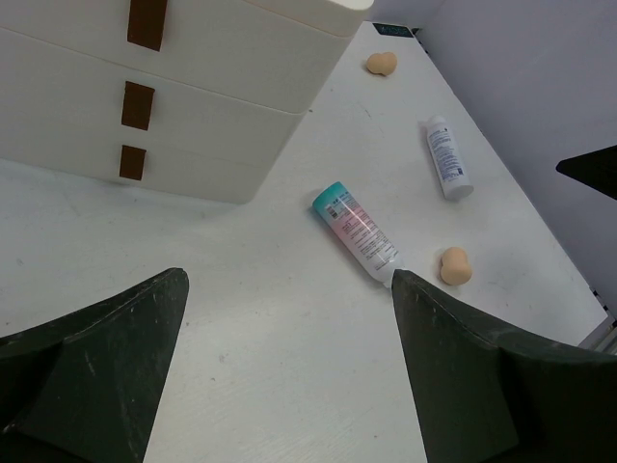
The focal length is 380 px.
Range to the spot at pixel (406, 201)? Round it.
It's 0.56 meters away.

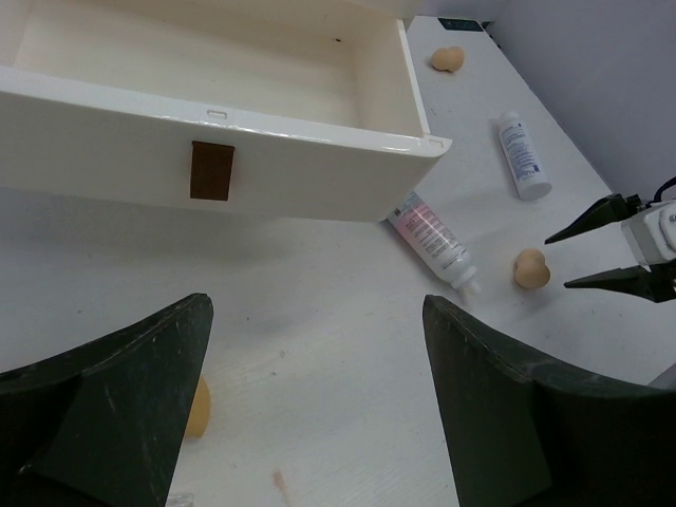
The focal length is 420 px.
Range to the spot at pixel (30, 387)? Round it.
It's 0.07 meters away.

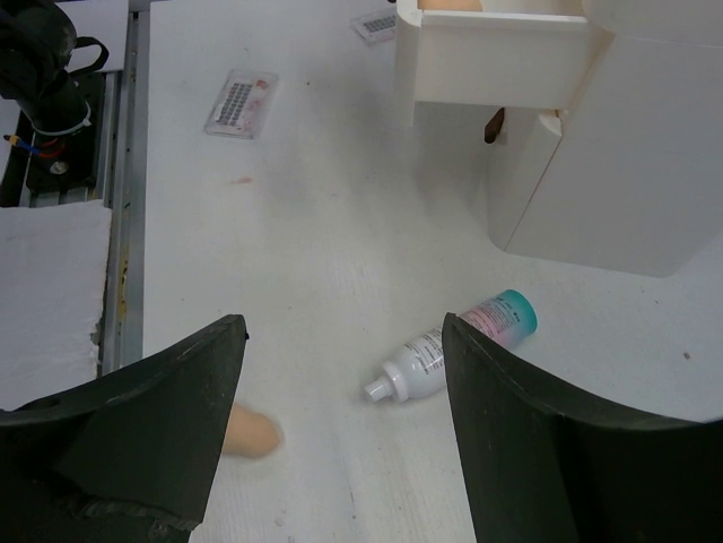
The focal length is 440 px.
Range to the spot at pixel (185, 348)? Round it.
It's 0.11 meters away.

